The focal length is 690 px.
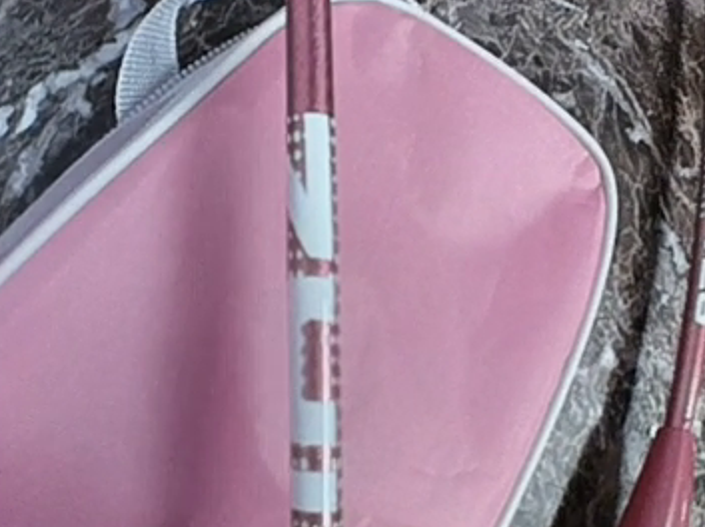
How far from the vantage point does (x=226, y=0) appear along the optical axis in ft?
0.482

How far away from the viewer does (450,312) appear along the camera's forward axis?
0.126 meters

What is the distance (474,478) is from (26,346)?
0.270ft

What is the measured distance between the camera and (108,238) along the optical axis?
0.106m

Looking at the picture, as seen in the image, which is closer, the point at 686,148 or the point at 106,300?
the point at 106,300

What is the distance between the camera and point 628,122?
171 mm

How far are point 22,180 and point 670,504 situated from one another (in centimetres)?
15.1

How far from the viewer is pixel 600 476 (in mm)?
148

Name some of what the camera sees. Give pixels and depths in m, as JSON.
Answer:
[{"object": "bag", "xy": [42, 498], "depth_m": 0.097}]

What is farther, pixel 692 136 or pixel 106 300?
pixel 692 136

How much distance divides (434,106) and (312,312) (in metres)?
0.062

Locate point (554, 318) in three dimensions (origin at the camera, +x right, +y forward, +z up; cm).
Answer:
(4.0, 13.1, -1.0)

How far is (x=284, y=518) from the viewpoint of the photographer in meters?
0.111

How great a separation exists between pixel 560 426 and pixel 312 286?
8.6cm

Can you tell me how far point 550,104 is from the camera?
0.457 feet

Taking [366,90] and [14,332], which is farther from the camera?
[366,90]

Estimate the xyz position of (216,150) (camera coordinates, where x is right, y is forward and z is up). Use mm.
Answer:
(-23, 114, 19)

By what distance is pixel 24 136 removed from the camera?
0.129m
